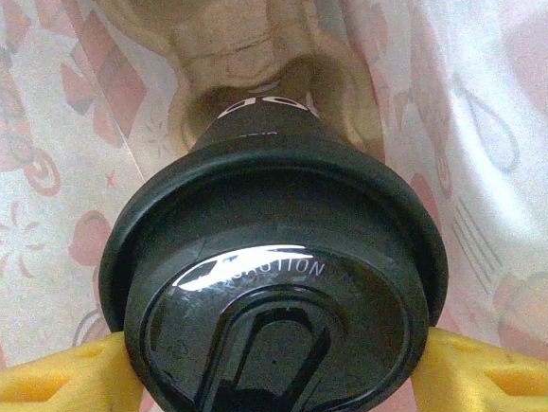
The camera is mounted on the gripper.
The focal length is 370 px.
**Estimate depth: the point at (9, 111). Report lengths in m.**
0.115

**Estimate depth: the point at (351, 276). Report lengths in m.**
0.069

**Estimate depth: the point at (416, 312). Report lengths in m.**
0.075

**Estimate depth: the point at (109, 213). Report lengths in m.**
0.153

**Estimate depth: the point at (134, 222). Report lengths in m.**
0.079

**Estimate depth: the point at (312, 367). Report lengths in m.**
0.078

